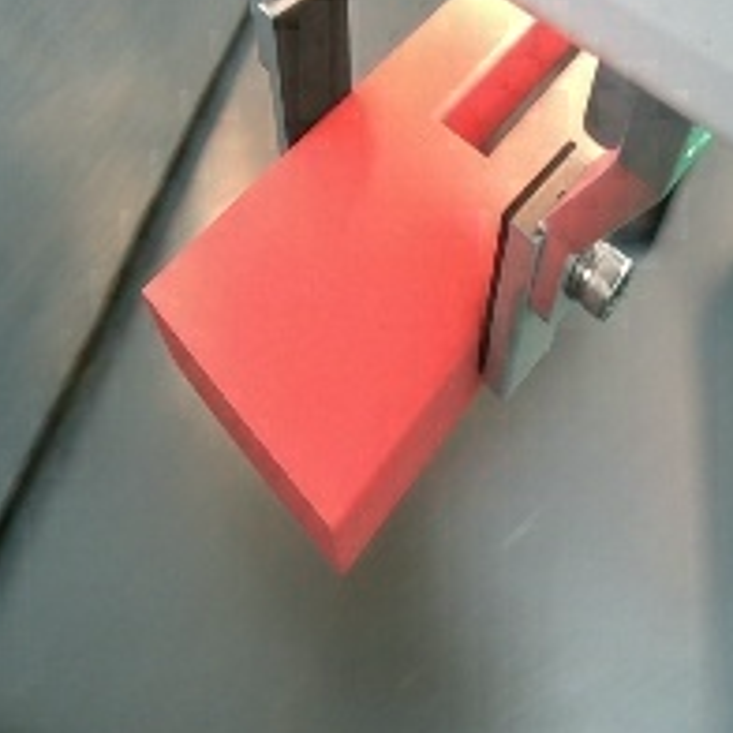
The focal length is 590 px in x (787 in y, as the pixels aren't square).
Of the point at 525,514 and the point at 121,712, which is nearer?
the point at 121,712

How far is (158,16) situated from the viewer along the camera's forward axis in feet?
0.94

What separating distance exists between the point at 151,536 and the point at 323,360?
111mm

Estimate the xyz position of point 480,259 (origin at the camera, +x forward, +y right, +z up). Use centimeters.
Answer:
(13.8, 2.7, 1.9)

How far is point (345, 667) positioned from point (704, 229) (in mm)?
221

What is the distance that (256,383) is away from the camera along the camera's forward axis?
0.423ft

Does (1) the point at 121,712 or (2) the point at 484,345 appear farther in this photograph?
(1) the point at 121,712

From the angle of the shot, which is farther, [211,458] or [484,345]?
[211,458]

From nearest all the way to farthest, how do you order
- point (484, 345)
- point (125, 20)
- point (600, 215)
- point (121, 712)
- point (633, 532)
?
1. point (600, 215)
2. point (484, 345)
3. point (121, 712)
4. point (633, 532)
5. point (125, 20)

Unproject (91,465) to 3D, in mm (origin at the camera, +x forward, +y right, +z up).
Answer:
(219, -102, -28)

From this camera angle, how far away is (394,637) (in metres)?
0.19

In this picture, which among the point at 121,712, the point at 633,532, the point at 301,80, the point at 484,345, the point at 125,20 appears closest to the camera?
the point at 484,345

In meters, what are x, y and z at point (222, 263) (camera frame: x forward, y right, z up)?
(0.143, -0.035, 0.019)

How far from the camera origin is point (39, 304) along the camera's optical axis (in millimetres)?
221

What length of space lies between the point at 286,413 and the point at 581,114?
0.10 metres

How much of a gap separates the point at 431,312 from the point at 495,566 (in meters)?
0.10

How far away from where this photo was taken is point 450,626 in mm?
193

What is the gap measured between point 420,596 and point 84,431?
5.32 inches

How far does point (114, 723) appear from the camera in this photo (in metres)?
0.18

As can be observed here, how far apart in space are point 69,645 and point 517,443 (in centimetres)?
16.4

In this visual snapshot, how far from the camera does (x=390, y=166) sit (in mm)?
153

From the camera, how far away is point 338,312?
5.30 inches

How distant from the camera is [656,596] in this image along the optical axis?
0.20 m
